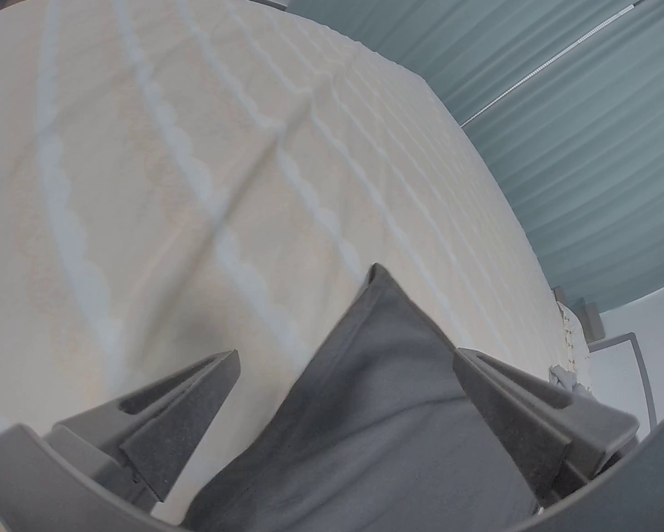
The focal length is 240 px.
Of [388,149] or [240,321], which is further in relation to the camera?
[388,149]

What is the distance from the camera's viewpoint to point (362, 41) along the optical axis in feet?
3.551

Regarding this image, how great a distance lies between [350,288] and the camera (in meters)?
0.171

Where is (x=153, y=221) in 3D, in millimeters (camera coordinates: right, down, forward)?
(-93, -21, 104)

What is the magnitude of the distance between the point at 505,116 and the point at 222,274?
1.513 m

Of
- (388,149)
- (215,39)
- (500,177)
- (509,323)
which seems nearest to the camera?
(215,39)

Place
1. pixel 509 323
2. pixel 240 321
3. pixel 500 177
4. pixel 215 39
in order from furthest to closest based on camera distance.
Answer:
1. pixel 500 177
2. pixel 509 323
3. pixel 215 39
4. pixel 240 321

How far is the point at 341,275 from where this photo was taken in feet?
0.556

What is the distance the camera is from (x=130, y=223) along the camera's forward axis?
96mm

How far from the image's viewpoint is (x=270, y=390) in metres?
0.115

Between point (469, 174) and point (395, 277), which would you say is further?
point (469, 174)

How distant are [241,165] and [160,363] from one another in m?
0.125

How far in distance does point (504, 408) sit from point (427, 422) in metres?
0.134

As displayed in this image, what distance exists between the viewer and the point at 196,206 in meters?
0.120

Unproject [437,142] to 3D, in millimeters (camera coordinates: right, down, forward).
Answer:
(245, -282, 470)

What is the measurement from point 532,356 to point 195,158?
649 mm

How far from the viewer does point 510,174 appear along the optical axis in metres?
1.072

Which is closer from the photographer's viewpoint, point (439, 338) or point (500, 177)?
point (439, 338)

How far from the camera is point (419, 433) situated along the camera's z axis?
0.152m

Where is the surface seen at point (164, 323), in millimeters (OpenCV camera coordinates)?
(-77, 28, 95)

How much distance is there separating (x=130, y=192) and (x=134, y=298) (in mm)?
56

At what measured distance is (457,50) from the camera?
860 mm

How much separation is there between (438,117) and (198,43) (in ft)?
2.393
